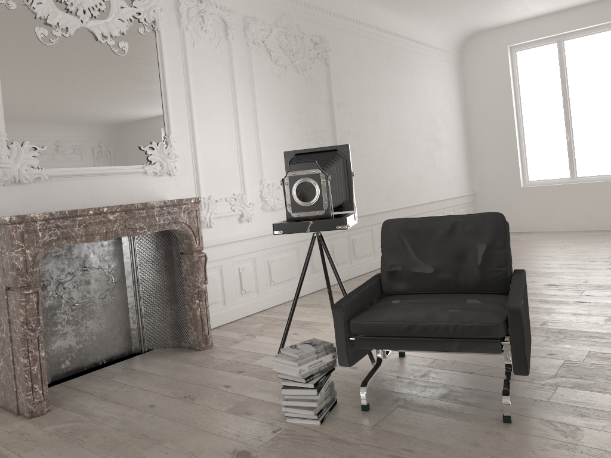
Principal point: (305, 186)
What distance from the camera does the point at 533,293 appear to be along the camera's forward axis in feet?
16.6

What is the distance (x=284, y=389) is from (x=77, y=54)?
2.98 metres

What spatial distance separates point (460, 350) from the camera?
8.55ft

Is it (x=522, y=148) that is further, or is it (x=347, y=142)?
(x=522, y=148)

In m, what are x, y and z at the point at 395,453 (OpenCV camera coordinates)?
(0.41, 1.21, 2.39)

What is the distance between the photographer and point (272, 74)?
5.88 metres

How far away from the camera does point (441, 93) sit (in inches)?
372

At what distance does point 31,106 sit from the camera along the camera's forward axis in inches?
150

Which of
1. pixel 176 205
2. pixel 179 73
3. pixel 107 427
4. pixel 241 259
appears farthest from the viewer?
pixel 241 259

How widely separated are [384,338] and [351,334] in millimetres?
222

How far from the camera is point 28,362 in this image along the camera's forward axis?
10.6 ft

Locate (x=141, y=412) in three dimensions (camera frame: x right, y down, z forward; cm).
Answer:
(-97, 134, 314)

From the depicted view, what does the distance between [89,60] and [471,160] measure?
787cm

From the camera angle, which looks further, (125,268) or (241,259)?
(241,259)

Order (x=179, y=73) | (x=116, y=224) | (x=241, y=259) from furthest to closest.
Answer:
1. (x=241, y=259)
2. (x=179, y=73)
3. (x=116, y=224)

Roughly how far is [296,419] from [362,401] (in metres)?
0.37

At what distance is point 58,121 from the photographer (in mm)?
3944

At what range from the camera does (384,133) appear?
7730 millimetres

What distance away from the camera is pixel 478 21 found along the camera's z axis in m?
9.24

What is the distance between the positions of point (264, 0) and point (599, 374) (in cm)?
473

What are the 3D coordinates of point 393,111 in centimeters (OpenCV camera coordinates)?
(133, -115, 800)

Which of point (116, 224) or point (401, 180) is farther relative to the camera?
point (401, 180)

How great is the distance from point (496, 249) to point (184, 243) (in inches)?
94.6
